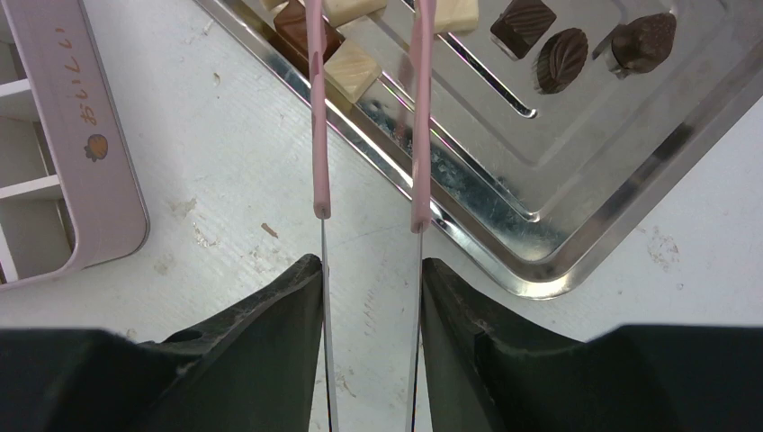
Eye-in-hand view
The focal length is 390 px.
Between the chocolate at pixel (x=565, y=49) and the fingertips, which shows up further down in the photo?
the fingertips
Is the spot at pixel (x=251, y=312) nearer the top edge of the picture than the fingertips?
no
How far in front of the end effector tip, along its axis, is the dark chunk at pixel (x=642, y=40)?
5.4 inches
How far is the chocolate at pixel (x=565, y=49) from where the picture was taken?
8.6 inches
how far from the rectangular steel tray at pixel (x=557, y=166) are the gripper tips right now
6.0 inches
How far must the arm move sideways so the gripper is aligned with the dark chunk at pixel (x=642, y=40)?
6.1 inches right
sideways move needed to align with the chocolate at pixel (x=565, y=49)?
4.3 inches right
